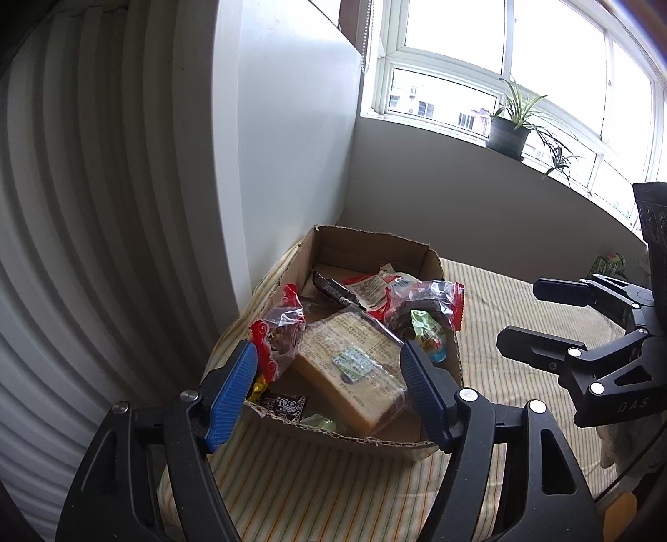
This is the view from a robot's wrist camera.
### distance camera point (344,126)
~56.6cm

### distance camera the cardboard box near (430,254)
~31.9cm

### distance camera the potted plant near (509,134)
~54.9cm

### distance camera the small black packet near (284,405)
~18.8cm

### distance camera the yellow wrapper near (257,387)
~18.8cm

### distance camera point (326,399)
~18.7cm

